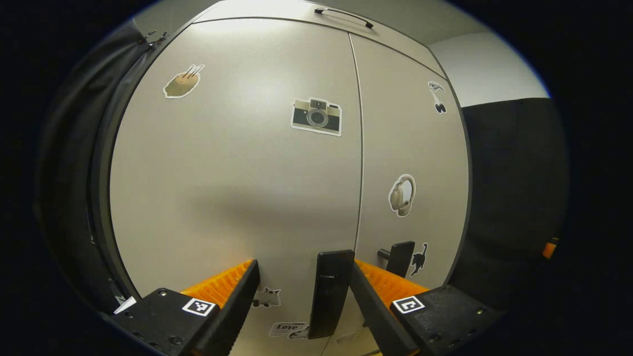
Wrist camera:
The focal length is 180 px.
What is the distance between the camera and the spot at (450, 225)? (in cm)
It's about 21 cm away.

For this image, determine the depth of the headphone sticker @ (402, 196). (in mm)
Approximately 176 mm.

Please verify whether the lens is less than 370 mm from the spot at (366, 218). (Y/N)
Y.

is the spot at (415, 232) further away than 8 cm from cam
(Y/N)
Y.

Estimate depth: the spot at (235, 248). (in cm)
13 cm from the camera.

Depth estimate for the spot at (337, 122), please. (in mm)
158 mm, roughly.

